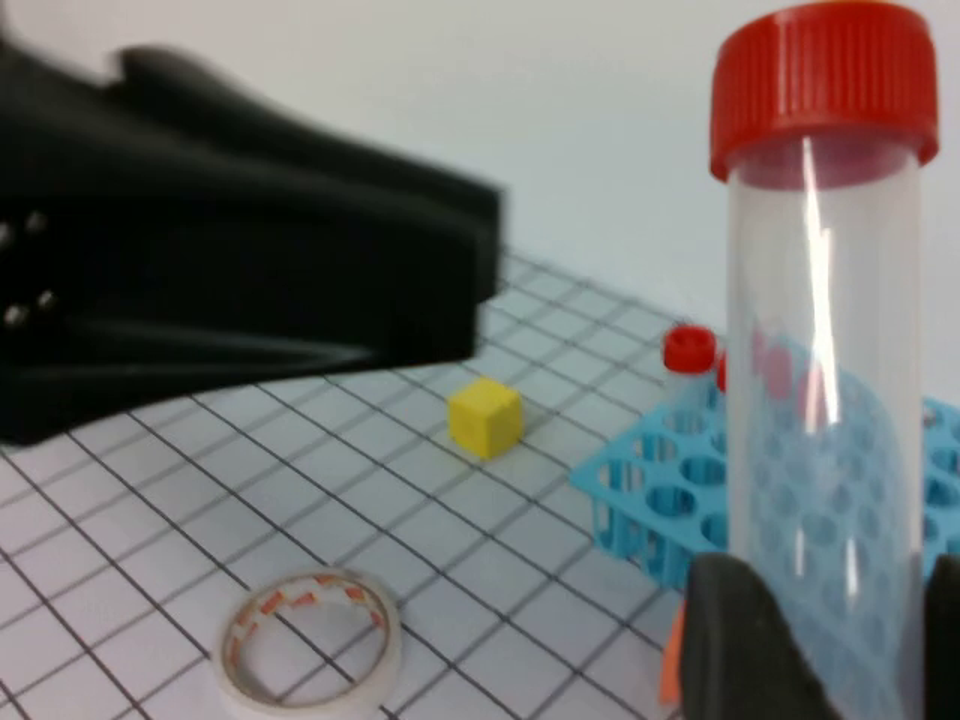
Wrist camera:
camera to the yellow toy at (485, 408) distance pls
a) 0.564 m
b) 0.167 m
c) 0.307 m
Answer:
a
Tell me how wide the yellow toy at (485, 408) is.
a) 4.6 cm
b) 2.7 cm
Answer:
a
